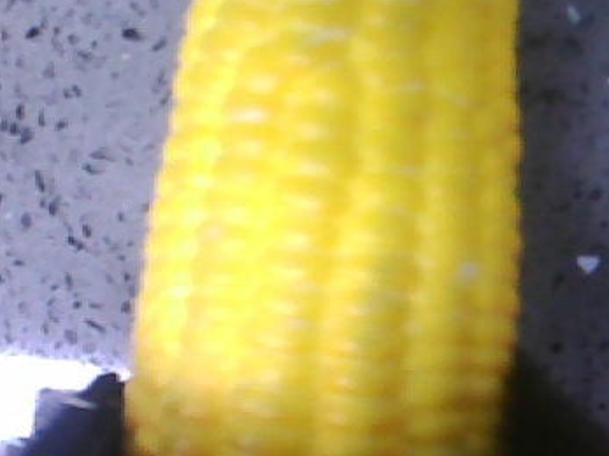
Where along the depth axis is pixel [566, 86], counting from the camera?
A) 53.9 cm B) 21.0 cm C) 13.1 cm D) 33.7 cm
C
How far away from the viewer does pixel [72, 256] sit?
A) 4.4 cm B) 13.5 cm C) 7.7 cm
B
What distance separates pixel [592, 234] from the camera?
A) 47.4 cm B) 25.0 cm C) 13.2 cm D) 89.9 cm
C
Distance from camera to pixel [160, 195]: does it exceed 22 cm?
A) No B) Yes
A
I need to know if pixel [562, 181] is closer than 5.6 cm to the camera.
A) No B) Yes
A
